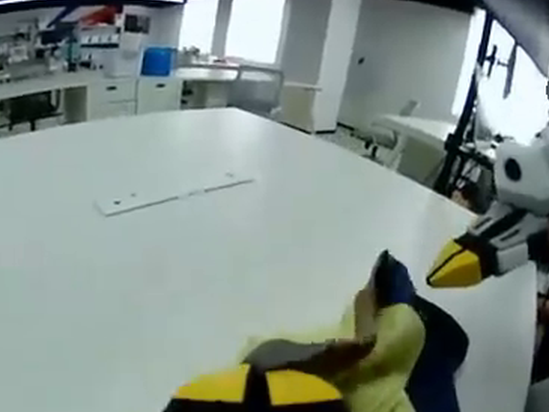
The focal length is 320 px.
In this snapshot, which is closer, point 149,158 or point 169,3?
point 149,158

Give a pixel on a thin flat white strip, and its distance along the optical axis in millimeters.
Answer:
[173,190], 518 millimeters

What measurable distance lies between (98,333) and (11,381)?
3.98 inches

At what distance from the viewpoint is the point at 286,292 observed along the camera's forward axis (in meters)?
0.347

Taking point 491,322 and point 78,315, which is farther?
point 491,322

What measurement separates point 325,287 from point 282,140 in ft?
2.043

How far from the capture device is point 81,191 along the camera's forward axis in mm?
467

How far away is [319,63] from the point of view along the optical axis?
4119 millimetres

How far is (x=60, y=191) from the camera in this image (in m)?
0.455

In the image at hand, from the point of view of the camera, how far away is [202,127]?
3.039 feet

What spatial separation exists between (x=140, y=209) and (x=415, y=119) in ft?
9.377

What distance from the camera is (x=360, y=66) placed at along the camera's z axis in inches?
193.86

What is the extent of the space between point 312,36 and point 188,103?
84.67 inches

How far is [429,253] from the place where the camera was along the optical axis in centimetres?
48.7

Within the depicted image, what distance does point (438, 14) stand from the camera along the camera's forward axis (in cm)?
384.9

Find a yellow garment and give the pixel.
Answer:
(382, 364)

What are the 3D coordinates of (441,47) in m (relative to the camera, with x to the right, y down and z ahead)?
(2.626, -2.517, 4.011)

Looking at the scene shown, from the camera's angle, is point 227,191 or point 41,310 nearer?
point 41,310

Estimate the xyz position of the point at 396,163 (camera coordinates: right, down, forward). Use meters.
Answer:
(1.060, -0.385, 2.605)
